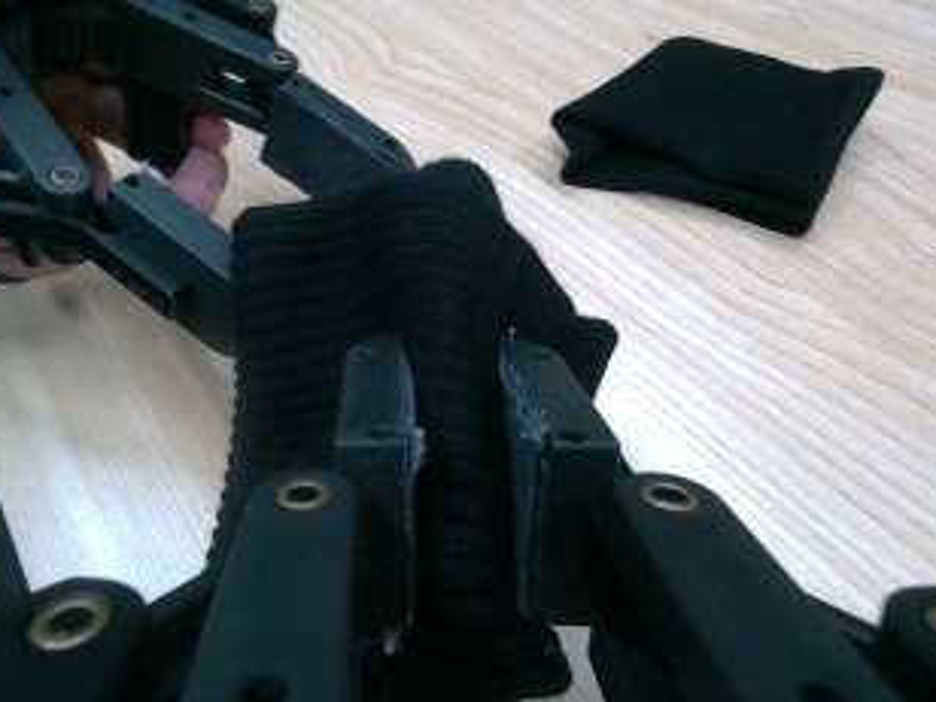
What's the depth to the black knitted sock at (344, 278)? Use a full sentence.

From the lens, the black knitted sock at (344, 278) is about 10.4 centimeters away.

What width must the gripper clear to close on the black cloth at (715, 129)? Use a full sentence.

In reality, the black cloth at (715, 129) is 9.2 centimeters wide.

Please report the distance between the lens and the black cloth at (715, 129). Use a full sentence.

The camera's distance to the black cloth at (715, 129) comes out to 24.9 centimeters.

